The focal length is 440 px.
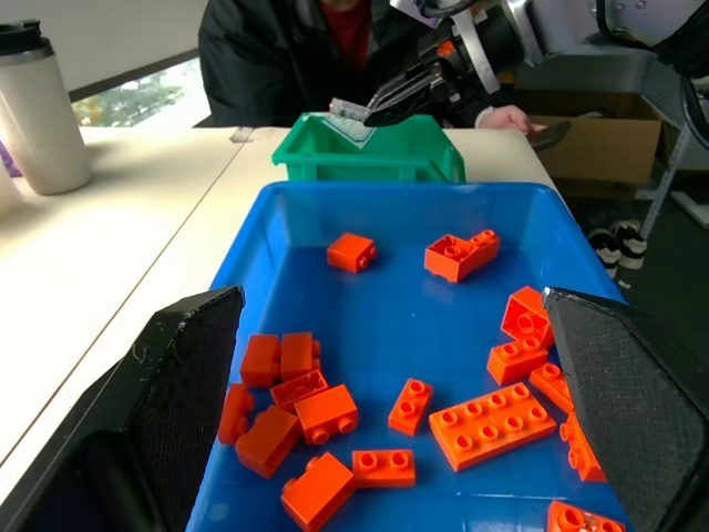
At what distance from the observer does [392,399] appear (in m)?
0.25

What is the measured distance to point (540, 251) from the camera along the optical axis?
328 mm

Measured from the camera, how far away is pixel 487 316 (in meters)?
0.30

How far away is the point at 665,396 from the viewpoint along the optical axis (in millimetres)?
62

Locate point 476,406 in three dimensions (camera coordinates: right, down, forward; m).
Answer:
(0.064, 0.072, 0.228)

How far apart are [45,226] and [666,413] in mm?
517

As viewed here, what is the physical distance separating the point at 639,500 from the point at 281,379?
8.09 inches

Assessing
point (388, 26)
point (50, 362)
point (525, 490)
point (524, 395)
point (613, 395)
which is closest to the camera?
point (613, 395)

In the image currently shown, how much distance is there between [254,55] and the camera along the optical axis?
0.72 m

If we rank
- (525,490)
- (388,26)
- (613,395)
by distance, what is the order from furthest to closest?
(388,26) → (525,490) → (613,395)

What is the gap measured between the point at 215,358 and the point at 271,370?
175mm

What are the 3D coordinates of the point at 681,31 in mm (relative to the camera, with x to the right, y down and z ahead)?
(208, -152, 272)

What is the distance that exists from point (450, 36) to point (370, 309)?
21.4 cm

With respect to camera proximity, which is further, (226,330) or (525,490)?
(525,490)

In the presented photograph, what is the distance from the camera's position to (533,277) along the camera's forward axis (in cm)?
32.8

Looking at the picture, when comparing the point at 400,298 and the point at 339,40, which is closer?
the point at 400,298

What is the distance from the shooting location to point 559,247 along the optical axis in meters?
0.30

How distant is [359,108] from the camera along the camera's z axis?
39.2 centimetres

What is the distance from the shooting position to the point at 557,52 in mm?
308

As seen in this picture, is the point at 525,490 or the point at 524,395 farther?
the point at 524,395

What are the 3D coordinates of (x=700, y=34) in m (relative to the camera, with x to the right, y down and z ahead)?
(0.218, -0.148, 0.270)

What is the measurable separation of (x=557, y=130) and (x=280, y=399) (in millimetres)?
606

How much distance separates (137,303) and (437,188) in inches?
9.71
